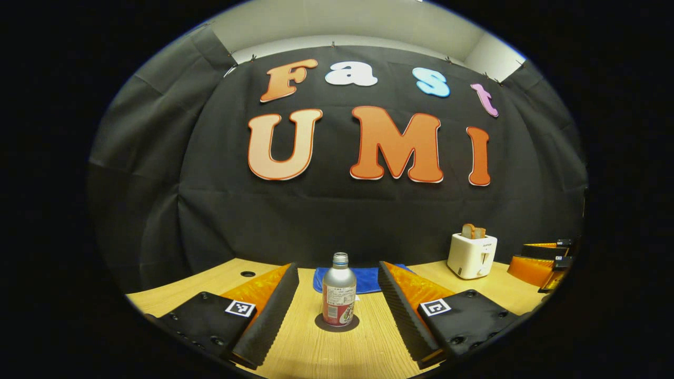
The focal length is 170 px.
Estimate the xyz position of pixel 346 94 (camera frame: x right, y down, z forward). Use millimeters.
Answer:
(36, -409, 525)

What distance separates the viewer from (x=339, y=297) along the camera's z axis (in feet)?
0.70

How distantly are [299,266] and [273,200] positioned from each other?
278 mm

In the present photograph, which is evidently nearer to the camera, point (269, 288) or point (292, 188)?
point (269, 288)

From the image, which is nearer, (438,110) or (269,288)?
(269,288)

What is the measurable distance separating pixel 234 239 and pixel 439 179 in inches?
31.06

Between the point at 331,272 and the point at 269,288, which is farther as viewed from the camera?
the point at 331,272

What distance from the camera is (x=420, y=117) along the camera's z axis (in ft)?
1.61

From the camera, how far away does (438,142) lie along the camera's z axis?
1.605ft

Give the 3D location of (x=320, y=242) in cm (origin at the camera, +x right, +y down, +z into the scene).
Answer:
(-5.1, 18.8, 52.4)

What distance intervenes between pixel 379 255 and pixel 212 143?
81.1cm

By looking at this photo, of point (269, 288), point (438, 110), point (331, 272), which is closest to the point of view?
point (269, 288)

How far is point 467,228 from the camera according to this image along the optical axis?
0.45 metres

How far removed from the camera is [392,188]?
0.50 meters

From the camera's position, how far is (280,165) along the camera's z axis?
20.95 inches

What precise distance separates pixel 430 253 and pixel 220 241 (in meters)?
0.83

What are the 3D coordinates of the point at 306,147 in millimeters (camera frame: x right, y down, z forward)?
(-99, -164, 525)

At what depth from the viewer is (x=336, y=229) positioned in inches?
20.38

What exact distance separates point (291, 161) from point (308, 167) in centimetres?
6.2

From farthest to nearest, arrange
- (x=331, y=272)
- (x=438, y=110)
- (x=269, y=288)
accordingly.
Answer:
(x=438, y=110)
(x=331, y=272)
(x=269, y=288)

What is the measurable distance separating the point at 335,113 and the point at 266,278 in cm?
56.1

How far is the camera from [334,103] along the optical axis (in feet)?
1.73

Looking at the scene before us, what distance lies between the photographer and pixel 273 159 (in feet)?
1.77
